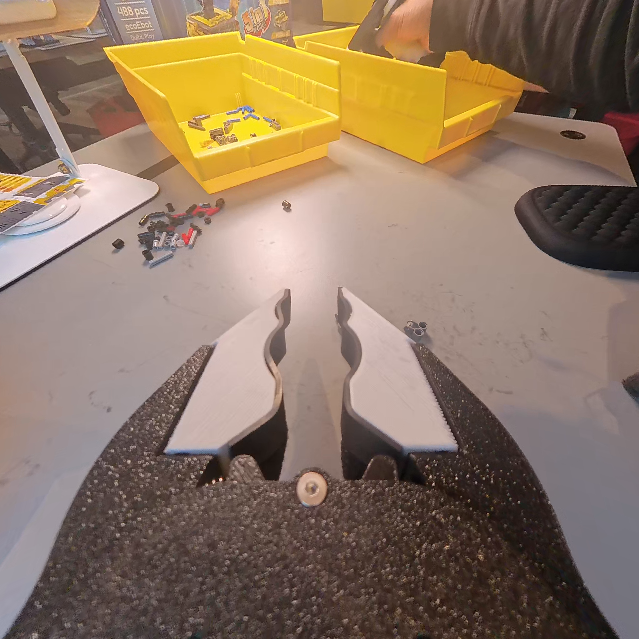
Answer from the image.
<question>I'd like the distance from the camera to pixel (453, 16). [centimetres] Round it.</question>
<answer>about 34 centimetres</answer>
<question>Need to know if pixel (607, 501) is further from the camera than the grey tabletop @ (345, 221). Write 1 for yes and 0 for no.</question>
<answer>0</answer>
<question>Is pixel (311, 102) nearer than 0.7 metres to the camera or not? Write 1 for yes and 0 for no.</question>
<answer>1</answer>
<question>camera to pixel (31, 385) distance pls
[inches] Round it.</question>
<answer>about 7 inches</answer>
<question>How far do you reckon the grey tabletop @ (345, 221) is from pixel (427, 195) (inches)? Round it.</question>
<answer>about 5 inches</answer>
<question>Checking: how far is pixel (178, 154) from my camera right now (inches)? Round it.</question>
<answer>about 14 inches</answer>
